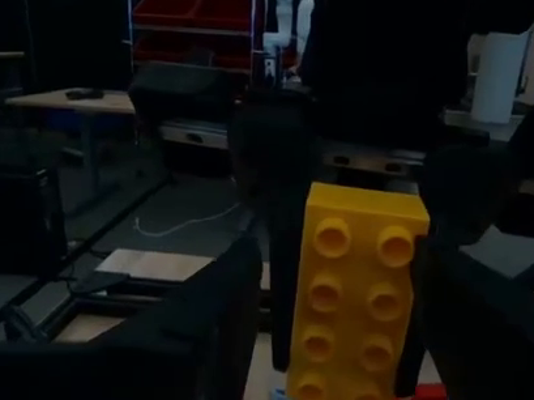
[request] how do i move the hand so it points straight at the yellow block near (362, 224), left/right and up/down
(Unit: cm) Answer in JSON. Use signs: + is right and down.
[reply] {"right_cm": 0.4, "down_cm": -1.1}
